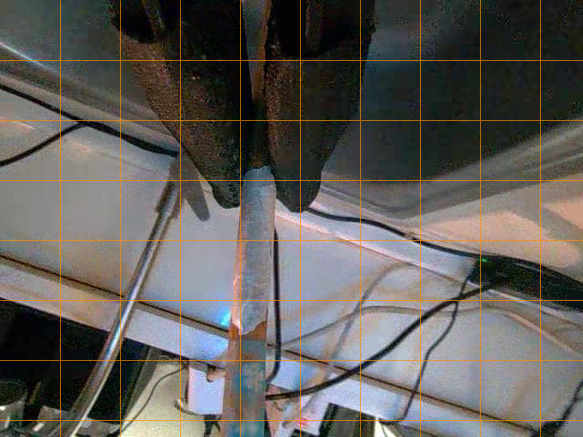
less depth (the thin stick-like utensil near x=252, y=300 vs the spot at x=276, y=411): the thin stick-like utensil near x=252, y=300
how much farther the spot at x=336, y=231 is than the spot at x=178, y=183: 108 mm
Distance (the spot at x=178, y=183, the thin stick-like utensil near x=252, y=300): 325 mm
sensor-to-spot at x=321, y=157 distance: 74 mm
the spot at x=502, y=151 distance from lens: 236 mm
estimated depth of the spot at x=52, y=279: 414 mm
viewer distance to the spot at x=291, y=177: 79 mm
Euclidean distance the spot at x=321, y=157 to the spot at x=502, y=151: 210 mm
